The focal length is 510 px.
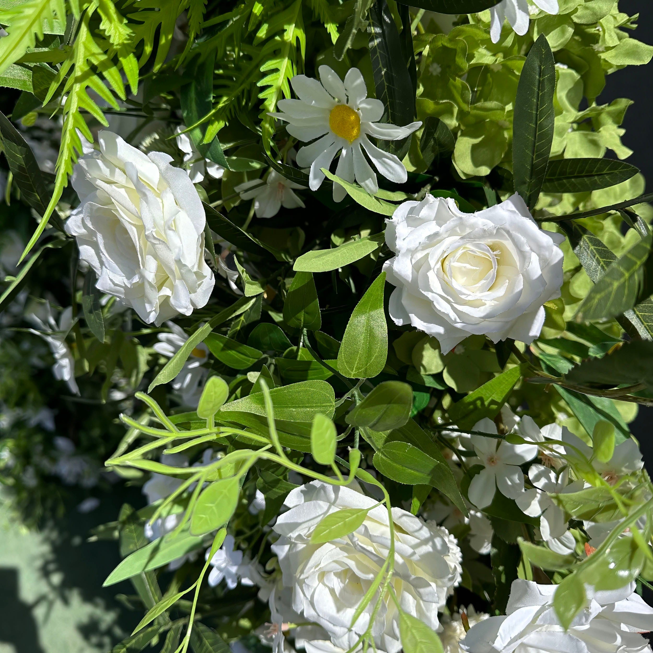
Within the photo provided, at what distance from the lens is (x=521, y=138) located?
270 mm

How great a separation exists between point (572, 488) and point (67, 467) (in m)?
0.63

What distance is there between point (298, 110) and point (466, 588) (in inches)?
14.7

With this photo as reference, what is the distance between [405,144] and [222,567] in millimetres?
337

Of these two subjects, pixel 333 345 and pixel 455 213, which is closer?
pixel 455 213

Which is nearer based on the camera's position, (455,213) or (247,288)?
(455,213)

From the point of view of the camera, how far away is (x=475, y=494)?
0.31 metres

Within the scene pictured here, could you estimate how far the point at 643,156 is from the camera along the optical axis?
1.74ft

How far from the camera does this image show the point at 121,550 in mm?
424

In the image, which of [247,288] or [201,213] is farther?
[247,288]

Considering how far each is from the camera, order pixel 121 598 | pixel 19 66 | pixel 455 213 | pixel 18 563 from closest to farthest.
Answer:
pixel 455 213, pixel 19 66, pixel 121 598, pixel 18 563

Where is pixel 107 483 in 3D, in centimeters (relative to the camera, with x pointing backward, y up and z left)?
(-71, -22, 30)

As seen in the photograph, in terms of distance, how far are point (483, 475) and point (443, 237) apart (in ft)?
0.50

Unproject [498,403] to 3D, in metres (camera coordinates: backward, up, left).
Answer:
(-0.31, -0.05, -0.10)

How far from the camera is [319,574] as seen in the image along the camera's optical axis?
280 millimetres

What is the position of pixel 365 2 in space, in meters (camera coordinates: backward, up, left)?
(-0.24, 0.15, -0.02)

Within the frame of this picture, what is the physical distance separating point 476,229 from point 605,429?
117 mm

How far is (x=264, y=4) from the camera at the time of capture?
0.94 feet

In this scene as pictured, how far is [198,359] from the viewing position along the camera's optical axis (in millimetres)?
418

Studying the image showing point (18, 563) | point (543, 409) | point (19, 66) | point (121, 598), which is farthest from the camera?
point (18, 563)

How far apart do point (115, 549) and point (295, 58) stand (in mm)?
657

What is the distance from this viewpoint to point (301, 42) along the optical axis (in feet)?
0.96

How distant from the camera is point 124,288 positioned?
285 millimetres
